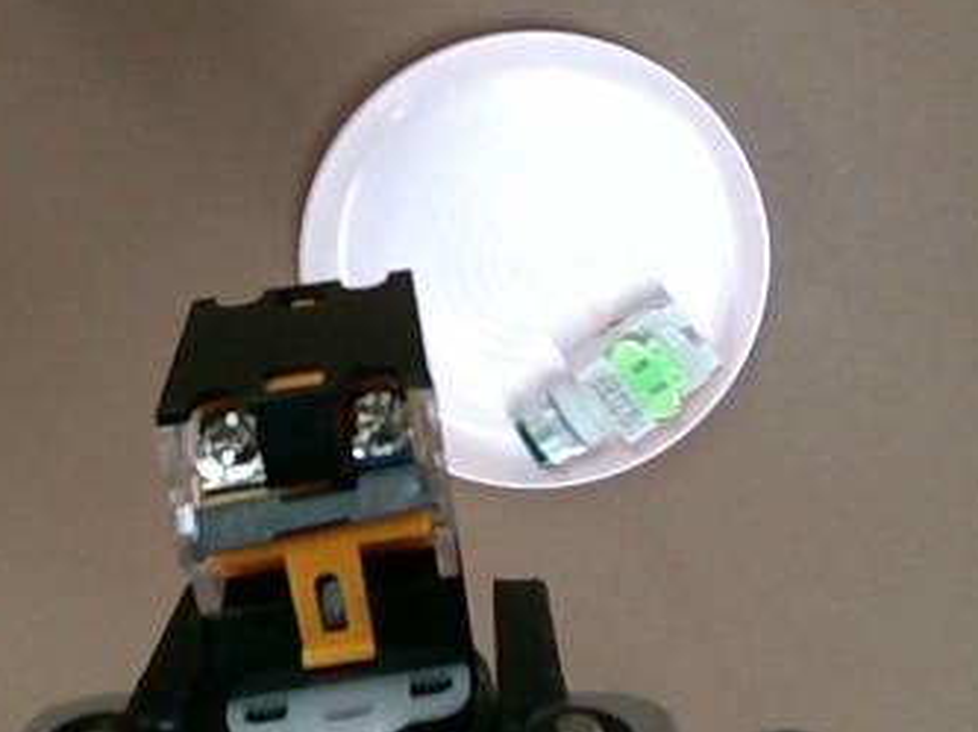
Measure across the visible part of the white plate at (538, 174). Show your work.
Real span ≈ 18.3 cm
Opposite edges: (408, 69), (691, 426)
Span in pixels = √((691 - 408)² + (426 - 69)²) = 456 px
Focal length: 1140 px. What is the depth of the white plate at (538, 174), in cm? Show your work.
Depth = focal length · real span / span in pixels = 1140 · 18.3 / 456 = 45.8 cm
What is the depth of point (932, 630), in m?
0.488
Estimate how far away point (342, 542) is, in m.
0.120
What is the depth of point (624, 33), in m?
0.448
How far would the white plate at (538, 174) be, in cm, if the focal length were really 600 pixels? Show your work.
Depth = focal length · real span / span in pixels = 600 · 18.3 / 456 = 24.1 cm
